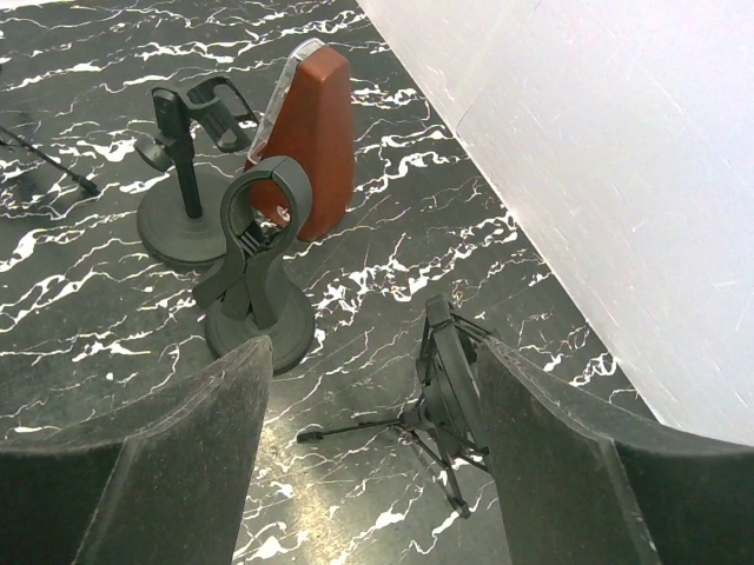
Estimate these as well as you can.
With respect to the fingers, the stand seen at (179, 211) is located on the left.
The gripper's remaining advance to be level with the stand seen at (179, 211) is 11.5 inches.
